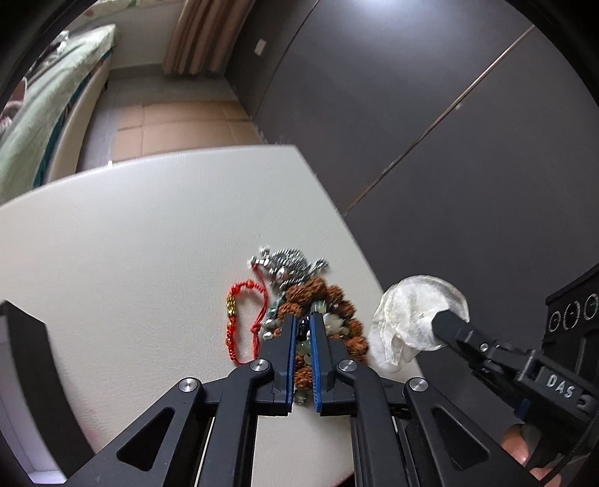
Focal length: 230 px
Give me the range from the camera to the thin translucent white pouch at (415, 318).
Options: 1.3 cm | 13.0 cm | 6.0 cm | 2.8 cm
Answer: 13.0 cm
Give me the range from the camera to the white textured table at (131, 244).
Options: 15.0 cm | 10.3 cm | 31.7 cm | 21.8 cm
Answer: 15.0 cm
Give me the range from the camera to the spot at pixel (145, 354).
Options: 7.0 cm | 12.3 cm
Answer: 12.3 cm
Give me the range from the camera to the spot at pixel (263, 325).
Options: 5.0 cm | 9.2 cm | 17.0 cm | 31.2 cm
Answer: 17.0 cm
